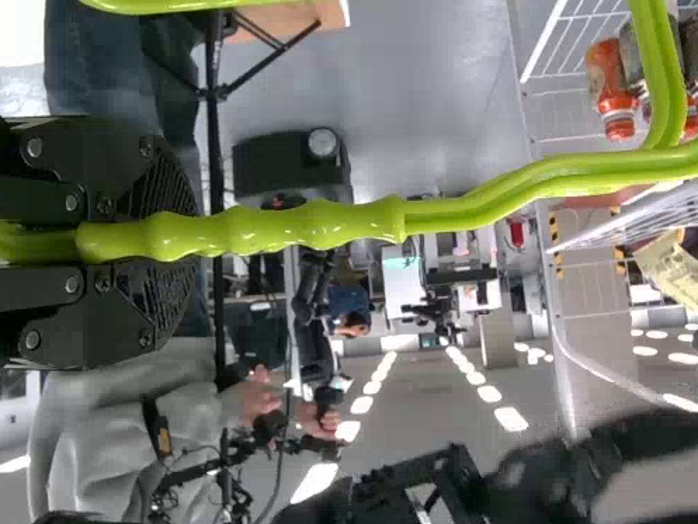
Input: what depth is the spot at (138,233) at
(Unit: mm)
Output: About 151 mm
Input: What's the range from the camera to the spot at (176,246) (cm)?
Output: About 15.0 cm
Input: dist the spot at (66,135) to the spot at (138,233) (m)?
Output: About 0.030 m
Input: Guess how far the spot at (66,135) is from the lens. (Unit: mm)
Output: About 144 mm
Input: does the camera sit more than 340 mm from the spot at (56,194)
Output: No
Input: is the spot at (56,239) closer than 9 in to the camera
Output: Yes
